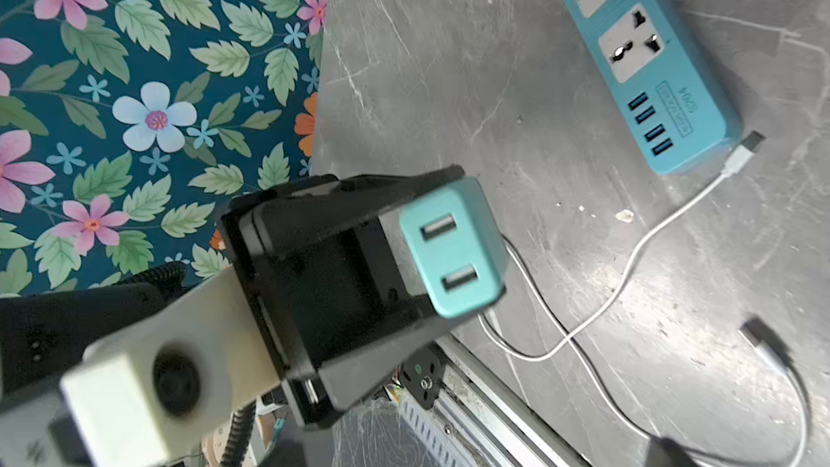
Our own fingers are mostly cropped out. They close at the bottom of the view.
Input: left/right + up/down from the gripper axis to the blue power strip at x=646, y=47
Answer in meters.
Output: right: 0.110 m / up: 0.047 m
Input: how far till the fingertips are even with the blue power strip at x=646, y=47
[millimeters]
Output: approximately 228 mm
